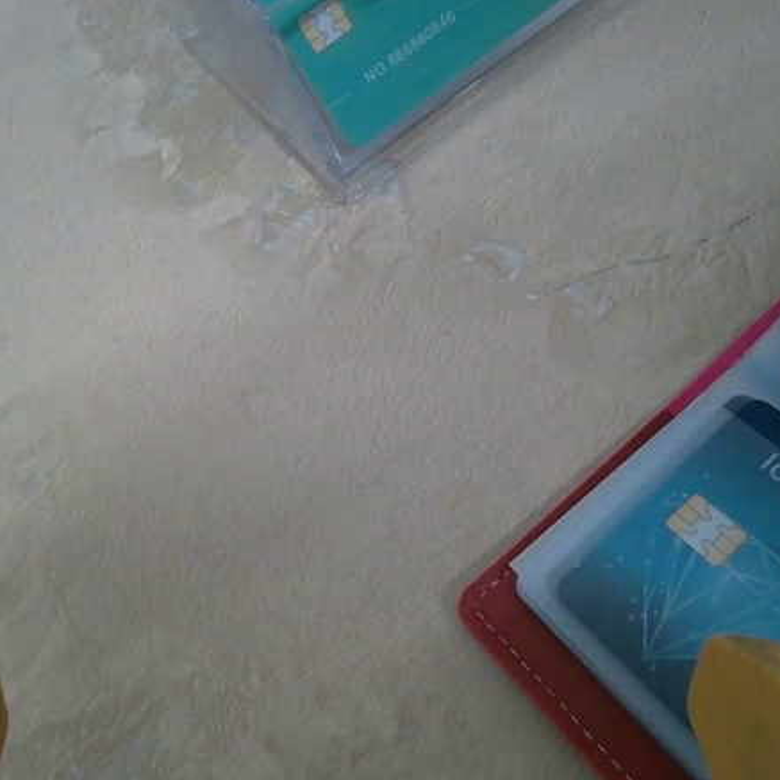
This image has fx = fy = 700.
[request] Suppose the teal card at (379,59) is rotated so it points at the blue card at (766,539). Does it then point right or left in the camera's view?
[reply] Right
[request] Looking at this photo, which side of the blue card at (766,539) holds the teal card at (379,59), right or left?
[reply] Left
